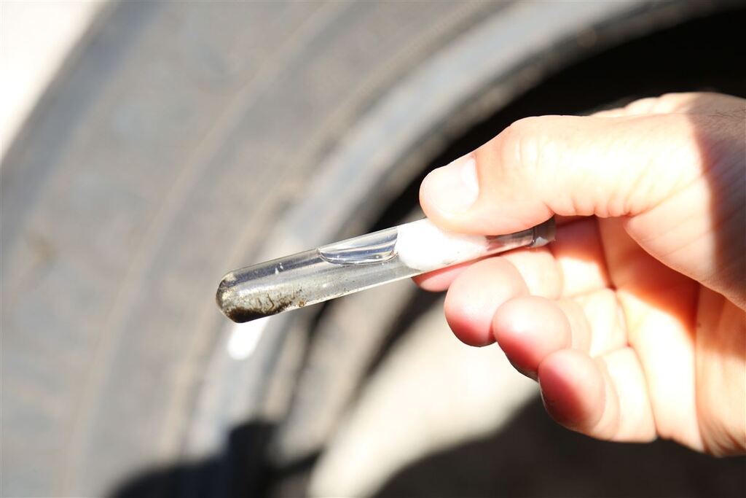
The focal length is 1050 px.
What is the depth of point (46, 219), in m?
0.325
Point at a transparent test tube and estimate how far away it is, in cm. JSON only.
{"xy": [360, 267], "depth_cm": 26.8}
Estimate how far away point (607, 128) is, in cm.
26.9
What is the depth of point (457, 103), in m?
0.318
